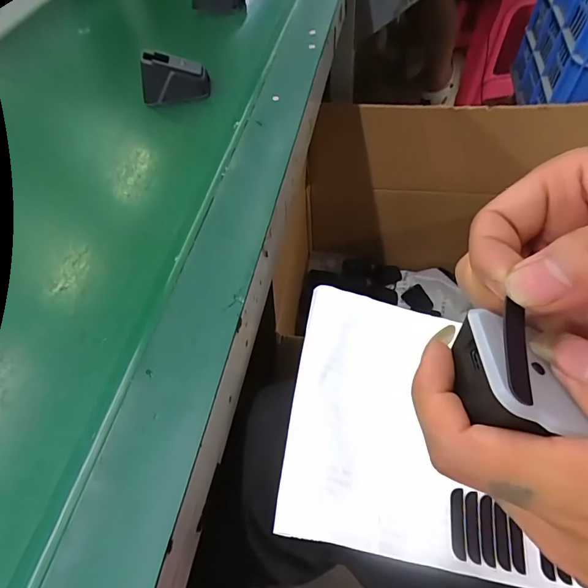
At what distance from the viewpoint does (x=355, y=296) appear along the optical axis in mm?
305

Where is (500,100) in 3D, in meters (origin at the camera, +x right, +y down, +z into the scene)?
(0.717, -0.674, 1.377)

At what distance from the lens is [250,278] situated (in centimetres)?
27.1

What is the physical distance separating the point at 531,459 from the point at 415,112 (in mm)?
637

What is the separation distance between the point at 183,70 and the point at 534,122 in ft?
1.817

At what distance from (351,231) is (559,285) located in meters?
0.818

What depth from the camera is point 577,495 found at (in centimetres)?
10.8

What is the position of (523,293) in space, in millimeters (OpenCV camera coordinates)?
(74, 0, 127)

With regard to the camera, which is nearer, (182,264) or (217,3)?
(182,264)

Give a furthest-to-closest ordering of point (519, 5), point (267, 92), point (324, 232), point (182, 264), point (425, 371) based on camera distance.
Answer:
point (519, 5) > point (324, 232) > point (267, 92) > point (182, 264) > point (425, 371)

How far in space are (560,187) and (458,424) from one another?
100 millimetres

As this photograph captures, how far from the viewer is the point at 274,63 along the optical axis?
44.5cm

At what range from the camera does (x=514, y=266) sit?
0.134 meters

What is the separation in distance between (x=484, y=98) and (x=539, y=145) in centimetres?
85.3

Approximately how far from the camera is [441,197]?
2.567ft

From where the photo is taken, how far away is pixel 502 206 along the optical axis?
0.156 meters

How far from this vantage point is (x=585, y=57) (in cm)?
63.3

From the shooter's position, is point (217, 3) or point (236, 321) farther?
point (217, 3)

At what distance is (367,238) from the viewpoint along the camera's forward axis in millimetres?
943

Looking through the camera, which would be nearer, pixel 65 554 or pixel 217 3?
pixel 65 554

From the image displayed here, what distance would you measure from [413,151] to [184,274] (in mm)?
560

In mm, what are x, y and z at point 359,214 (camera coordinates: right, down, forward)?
(149, -179, 894)

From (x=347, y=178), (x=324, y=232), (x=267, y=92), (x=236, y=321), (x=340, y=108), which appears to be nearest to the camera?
(x=236, y=321)
